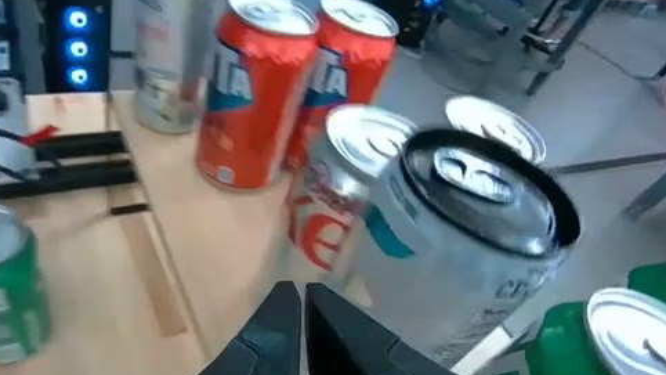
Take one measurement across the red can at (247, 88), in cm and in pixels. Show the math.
Actual size ≈ 5.7 cm
Endpoints: (212, 77), (299, 104)
Size in the image = √((299 − 212)² + (104 − 77)²) = 91 px
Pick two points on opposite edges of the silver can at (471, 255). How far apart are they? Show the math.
Actual size ≈ 5.1 cm
Endpoints: (377, 183), (527, 297)
Size in the image = √((527 − 377)² + (297 − 183)²) = 188 px
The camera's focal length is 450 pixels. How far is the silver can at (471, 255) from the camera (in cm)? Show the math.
Depth = focal length × actual size / size in the image = 450 × 5.1 / 188 = 12.2 cm
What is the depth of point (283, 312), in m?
0.086
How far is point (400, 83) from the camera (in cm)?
270.1
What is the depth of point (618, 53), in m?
3.754
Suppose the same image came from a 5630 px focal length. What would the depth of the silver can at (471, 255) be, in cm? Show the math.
Depth = focal length × actual size / size in the image = 5630 × 5.1 / 188 = 152.7 cm
